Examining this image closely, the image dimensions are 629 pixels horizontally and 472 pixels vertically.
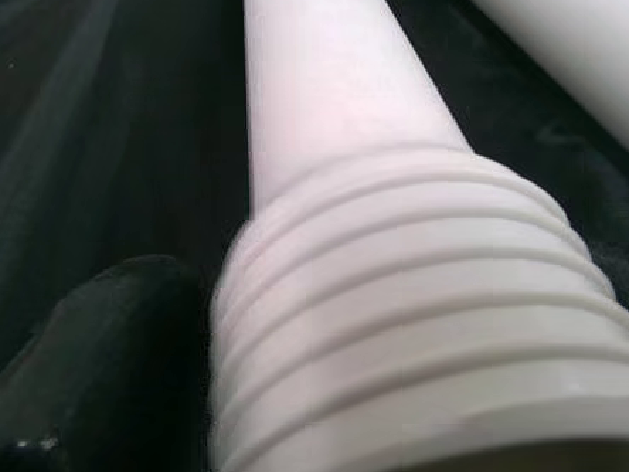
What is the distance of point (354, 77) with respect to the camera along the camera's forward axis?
3.81 inches

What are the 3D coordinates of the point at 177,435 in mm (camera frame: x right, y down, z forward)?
(-17, 25, 72)

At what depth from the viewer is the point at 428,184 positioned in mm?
64

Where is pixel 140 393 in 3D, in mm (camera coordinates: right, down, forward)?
(-20, 18, 65)

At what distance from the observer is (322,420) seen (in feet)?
0.176

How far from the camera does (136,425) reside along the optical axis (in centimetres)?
6.4

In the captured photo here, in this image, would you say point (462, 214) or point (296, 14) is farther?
point (296, 14)

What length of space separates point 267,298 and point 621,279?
43 millimetres

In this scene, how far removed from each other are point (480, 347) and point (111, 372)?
3.9 cm

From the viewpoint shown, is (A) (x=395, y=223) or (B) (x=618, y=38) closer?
(A) (x=395, y=223)

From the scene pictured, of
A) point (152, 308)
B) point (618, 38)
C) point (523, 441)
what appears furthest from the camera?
point (618, 38)

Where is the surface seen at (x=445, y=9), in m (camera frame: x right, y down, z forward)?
(0.041, -0.071, 0.177)

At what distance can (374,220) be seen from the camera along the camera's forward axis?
0.060 metres

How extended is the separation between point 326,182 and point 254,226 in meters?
0.011

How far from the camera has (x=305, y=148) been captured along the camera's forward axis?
8.3cm

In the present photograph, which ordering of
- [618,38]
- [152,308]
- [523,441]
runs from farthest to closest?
[618,38]
[152,308]
[523,441]

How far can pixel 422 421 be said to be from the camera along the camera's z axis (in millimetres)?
52

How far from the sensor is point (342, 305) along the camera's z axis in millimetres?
57

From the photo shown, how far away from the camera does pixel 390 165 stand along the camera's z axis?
0.066 meters

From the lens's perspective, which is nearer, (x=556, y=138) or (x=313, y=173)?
(x=313, y=173)
